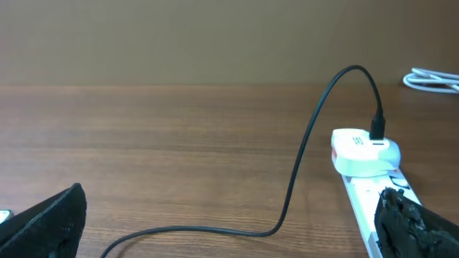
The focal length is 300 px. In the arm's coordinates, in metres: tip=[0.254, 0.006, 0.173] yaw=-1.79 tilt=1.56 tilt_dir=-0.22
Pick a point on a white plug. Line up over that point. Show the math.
White plug: pixel (365, 158)
Spot straight below the gripper: below the image
Gap right in the image: about 0.139 m
Gap up in the image: about 0.188 m
Image right, in the arm's axes = (cos(yaw), sin(yaw)) = (cos(-1.79), sin(-1.79)) = (-0.217, -0.976)
Image up, in the arm's axes = (-sin(yaw), cos(yaw)) = (0.976, -0.217)
Move = gap right * image right + gap up * image up = 0.139 * (-0.217, -0.976) + 0.188 * (0.976, -0.217) = (0.153, -0.176) m
Goal = tip + move = (0.254, 0.006) + (0.153, -0.176) = (0.407, -0.170) m
Distance to move = sqrt(0.153^2 + (-0.176)^2) = 0.233 m
Lined up before the move (within 0.02 m)? 0.233 >= 0.02, so no
